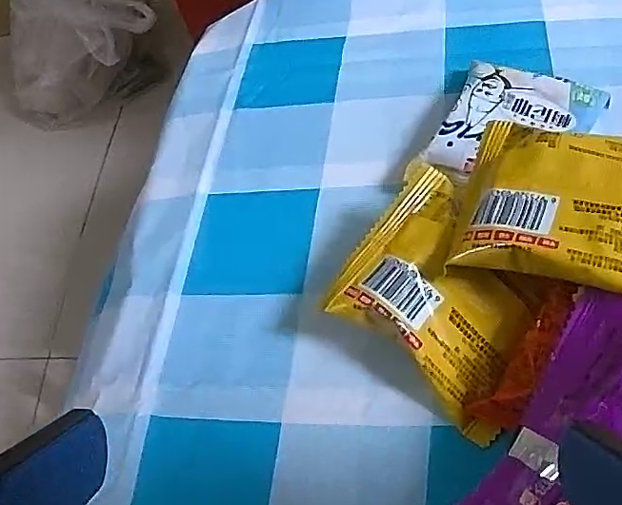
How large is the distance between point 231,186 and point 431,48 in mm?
127

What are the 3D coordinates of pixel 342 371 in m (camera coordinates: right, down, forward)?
(0.011, 0.044, 0.260)

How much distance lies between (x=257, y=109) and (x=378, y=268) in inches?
5.84

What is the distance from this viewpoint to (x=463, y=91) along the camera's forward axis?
0.981 feet

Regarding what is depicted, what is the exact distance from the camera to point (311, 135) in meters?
0.337

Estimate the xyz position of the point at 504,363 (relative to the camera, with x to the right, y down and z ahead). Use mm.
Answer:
(66, 38, 235)

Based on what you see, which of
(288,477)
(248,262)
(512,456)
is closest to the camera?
(512,456)

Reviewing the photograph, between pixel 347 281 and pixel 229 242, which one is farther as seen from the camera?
pixel 229 242

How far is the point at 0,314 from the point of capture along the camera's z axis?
0.686 meters

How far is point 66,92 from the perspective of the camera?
2.592 ft

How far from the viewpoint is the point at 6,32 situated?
100.8 cm

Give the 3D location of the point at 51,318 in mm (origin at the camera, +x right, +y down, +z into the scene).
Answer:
(-256, 64, 666)

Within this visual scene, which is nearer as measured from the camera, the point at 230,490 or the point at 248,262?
the point at 230,490

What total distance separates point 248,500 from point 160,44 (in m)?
0.749

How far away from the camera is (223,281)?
29.8 cm

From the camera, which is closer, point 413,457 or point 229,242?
point 413,457

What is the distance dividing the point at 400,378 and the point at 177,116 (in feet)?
0.643

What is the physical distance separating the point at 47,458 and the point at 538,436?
0.138 metres

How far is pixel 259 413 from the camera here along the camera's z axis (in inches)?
10.16

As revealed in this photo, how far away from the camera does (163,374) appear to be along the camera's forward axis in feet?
0.913

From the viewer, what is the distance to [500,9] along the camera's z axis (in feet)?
1.177

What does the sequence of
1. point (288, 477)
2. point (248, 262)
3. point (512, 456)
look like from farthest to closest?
point (248, 262)
point (288, 477)
point (512, 456)

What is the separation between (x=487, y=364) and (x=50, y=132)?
2.418ft
